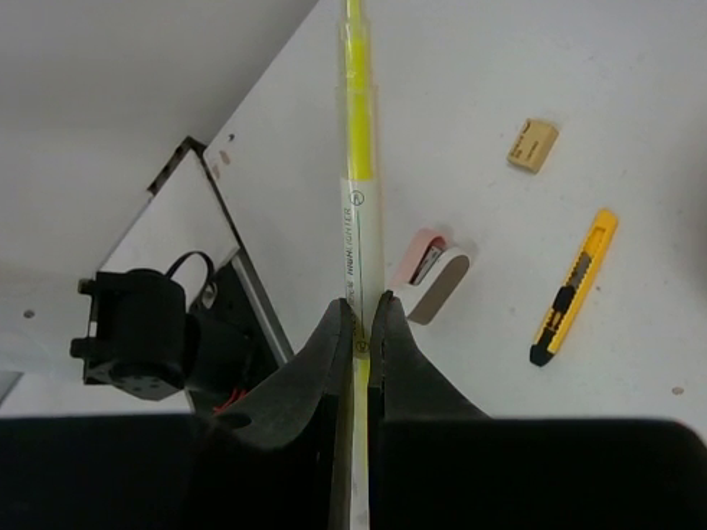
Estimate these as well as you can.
- the spot at pixel (533,10) depth estimate: 41 centimeters
- the spot at pixel (605,222) observed depth: 33 centimeters
- nearest to cam (the spot at pixel (172,244)|the spot at pixel (12,39)): the spot at pixel (12,39)
- range to the spot at pixel (625,219): 33 centimeters
- depth of the spot at pixel (667,412): 29 centimeters
